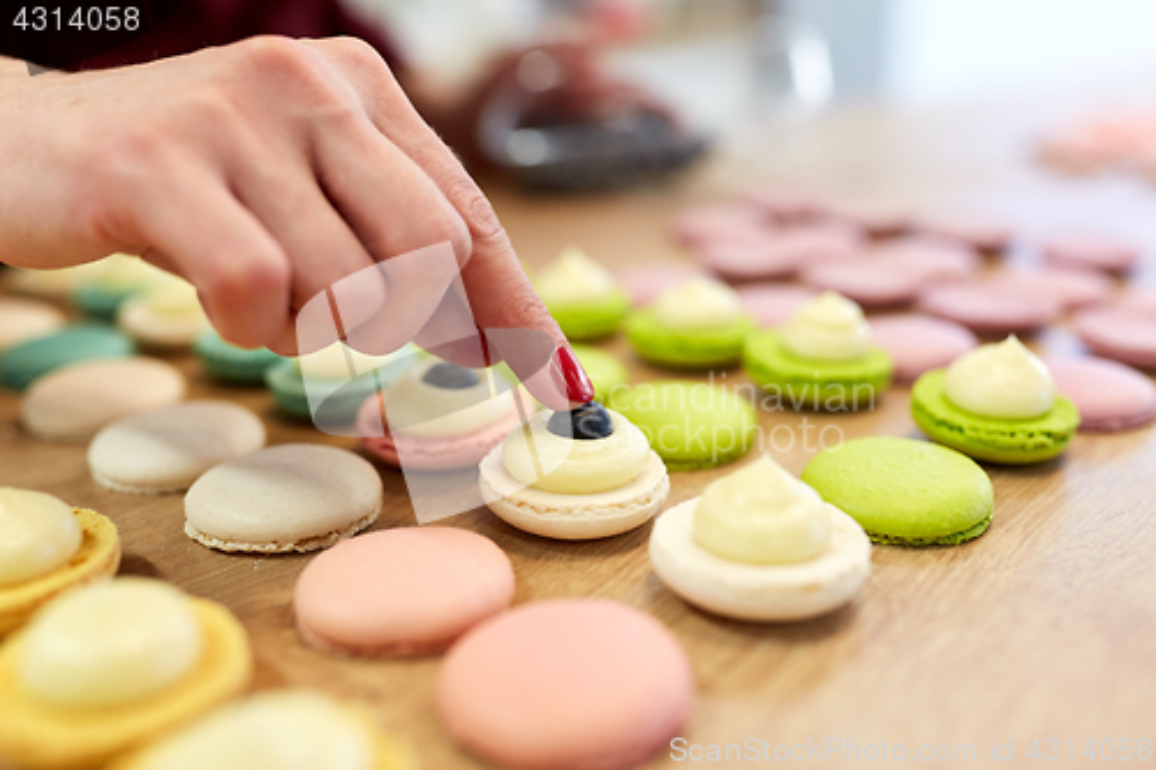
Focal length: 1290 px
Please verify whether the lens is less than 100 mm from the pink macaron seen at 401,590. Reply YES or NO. NO
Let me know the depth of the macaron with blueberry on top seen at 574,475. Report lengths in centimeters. 28 cm
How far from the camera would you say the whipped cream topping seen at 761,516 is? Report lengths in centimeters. 25 cm
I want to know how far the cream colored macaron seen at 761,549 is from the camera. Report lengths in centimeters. 25 cm
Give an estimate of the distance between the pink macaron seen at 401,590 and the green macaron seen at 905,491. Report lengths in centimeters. 11 cm
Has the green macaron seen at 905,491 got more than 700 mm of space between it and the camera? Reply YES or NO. NO
